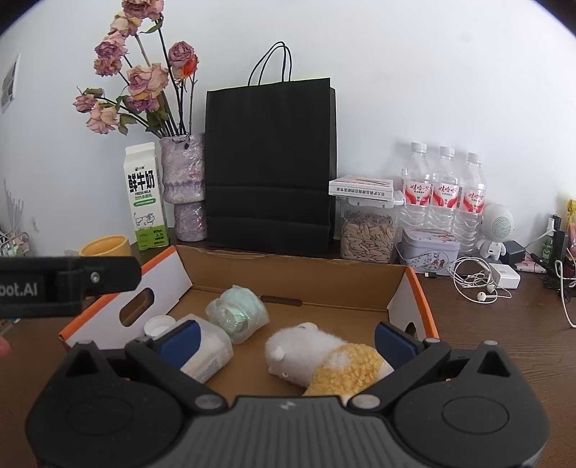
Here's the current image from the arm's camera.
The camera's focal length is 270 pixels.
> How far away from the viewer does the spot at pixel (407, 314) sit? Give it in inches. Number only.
10.3
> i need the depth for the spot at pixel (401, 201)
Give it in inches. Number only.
16.3
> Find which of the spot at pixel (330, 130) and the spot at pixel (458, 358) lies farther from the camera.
spot at pixel (330, 130)
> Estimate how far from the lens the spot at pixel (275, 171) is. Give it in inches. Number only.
18.1
